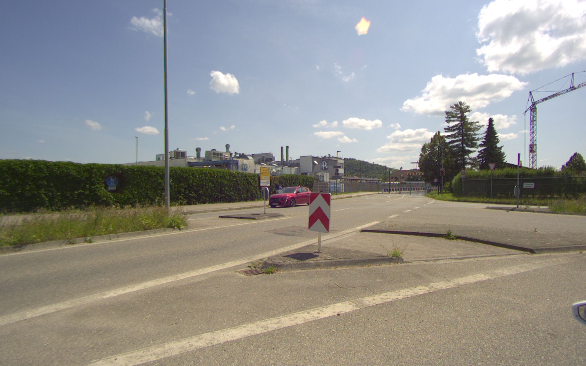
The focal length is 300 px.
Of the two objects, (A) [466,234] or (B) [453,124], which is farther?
(B) [453,124]

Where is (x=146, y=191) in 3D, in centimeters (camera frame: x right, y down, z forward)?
(-897, 38, 1813)

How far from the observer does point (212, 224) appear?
398 inches

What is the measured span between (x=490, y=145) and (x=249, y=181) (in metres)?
55.5

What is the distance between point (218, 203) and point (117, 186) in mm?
6168

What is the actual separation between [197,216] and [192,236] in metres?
5.38

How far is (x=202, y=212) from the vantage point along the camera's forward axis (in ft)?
52.6

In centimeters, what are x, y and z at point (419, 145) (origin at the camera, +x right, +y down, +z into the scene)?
(2678, -826, 6488)

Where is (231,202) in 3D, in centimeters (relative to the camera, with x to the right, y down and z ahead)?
(-472, 119, 2216)

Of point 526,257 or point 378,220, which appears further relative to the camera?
point 378,220

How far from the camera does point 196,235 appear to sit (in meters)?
8.09

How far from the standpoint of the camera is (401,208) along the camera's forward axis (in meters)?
16.8

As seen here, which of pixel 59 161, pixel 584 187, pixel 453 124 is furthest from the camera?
pixel 453 124

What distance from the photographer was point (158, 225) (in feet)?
29.9

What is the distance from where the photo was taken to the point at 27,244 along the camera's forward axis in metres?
6.37

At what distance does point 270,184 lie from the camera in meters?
29.0

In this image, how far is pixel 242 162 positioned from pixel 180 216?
2354 inches

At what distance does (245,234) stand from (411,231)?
4800mm

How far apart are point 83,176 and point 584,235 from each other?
20.1 meters

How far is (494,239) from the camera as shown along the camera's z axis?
7.31 meters

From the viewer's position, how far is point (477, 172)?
2980cm

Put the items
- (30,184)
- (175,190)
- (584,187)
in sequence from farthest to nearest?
1. (584,187)
2. (175,190)
3. (30,184)
